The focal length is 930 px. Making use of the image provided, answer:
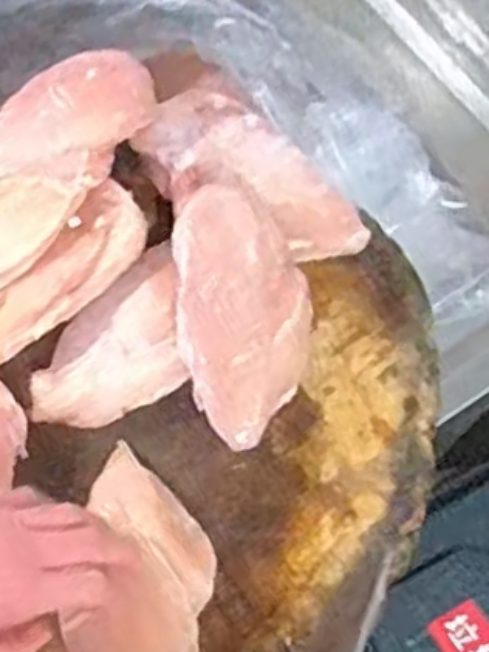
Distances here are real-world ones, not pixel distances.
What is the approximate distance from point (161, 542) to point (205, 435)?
9.5cm

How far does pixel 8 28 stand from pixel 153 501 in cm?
54.4

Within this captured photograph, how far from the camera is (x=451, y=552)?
1.015m

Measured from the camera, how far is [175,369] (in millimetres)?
612

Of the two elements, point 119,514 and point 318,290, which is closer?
point 119,514

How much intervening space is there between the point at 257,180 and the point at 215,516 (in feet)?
0.772

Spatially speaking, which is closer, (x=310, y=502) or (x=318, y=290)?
(x=310, y=502)

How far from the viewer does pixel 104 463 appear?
607 mm

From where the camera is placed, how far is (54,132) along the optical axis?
65.1 centimetres

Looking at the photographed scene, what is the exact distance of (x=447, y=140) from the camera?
0.863 meters

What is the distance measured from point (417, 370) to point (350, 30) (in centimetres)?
35.3

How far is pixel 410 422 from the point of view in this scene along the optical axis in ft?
2.086

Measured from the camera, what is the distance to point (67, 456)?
2.021 feet

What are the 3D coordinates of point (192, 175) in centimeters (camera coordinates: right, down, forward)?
(-3.7, -9.8, 65.8)

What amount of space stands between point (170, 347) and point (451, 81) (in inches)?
15.51

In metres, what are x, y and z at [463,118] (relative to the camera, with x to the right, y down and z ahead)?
(0.179, -0.167, 0.866)

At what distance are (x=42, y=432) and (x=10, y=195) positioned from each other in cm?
15.6

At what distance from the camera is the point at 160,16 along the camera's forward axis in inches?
37.76

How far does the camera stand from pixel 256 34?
0.909 meters

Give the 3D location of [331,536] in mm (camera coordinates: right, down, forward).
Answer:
(57, 136, 603)
